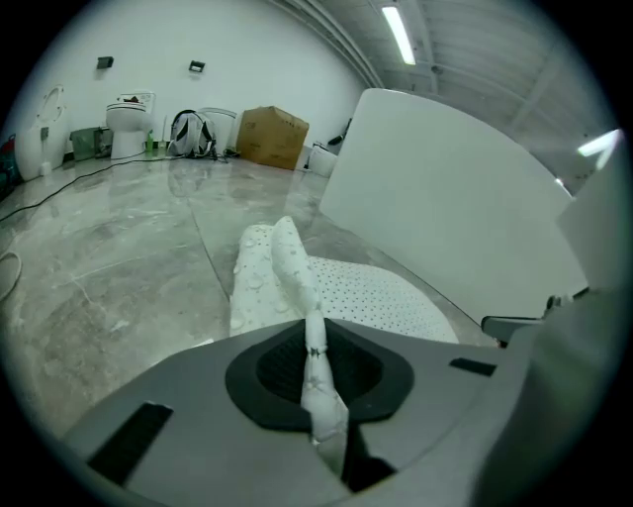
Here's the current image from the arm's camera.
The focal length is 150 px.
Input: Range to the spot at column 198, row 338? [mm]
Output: 128 millimeters
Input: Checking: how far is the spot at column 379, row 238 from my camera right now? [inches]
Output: 20.8 inches
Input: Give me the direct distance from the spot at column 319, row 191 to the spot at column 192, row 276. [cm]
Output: 107.9 centimeters
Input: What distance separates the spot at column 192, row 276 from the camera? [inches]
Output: 7.3 inches
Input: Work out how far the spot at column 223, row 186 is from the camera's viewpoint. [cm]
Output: 54.8 centimeters
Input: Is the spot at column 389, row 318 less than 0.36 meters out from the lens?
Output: yes
